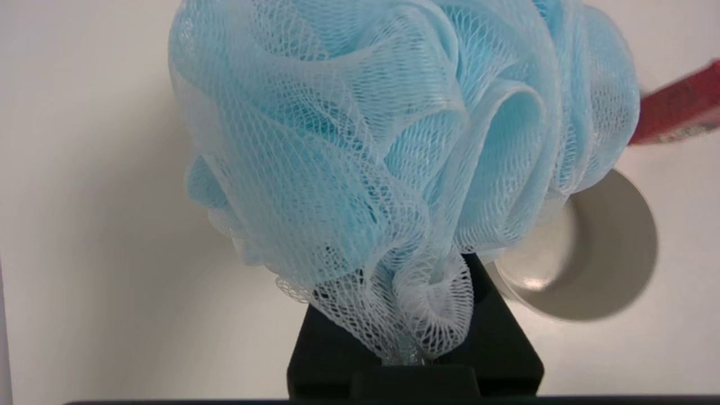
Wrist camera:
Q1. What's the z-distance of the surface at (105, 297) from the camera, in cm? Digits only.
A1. 30.8

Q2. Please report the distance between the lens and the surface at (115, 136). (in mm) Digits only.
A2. 334

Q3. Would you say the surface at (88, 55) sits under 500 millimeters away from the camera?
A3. yes

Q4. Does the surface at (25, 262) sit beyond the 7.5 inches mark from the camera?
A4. yes

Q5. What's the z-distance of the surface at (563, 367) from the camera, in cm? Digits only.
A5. 28.6

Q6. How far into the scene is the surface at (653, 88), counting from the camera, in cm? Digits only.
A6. 32.2

